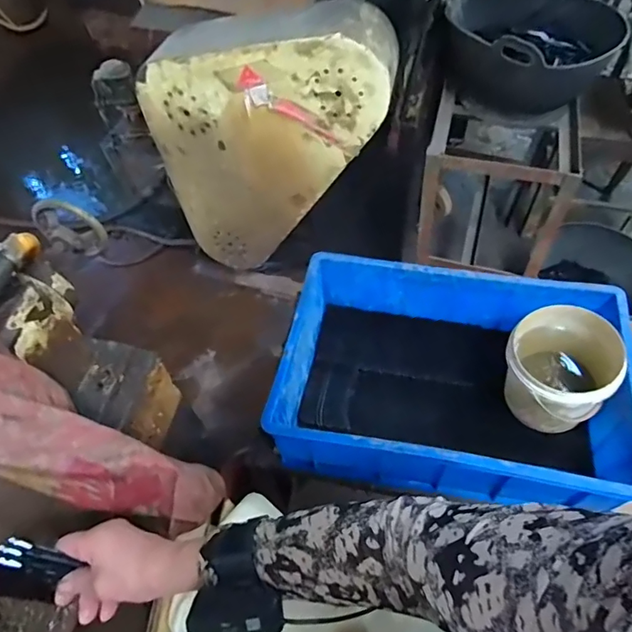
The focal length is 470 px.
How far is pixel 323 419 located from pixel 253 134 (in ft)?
2.412

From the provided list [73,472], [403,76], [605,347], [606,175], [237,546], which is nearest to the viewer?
[237,546]

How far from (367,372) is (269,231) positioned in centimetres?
72.2

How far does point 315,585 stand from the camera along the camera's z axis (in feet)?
1.177

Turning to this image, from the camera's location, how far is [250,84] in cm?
107.5

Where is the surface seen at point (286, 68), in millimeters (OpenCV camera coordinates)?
(-57, -511, 1027)

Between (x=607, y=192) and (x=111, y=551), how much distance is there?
2356 mm

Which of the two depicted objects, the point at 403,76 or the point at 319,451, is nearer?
the point at 319,451

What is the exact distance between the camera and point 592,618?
7.29 inches

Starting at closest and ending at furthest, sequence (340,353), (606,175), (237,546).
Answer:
1. (237,546)
2. (340,353)
3. (606,175)

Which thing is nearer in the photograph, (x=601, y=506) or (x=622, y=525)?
(x=622, y=525)

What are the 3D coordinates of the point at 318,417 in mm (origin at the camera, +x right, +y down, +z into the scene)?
(5, 172, 787)

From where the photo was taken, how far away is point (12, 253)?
0.611 m

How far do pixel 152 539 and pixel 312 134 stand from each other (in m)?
0.948

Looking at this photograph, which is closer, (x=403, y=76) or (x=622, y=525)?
(x=622, y=525)

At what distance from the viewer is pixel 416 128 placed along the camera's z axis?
1.225 metres

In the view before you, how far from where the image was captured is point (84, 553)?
1.405 feet

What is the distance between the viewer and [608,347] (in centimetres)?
68.6

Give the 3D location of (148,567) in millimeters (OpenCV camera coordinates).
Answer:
(-146, 220, 410)

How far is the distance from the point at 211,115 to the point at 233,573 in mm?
1062

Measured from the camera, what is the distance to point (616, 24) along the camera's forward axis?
1249mm

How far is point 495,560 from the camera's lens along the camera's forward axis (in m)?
0.245

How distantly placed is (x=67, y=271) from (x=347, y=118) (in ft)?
4.276
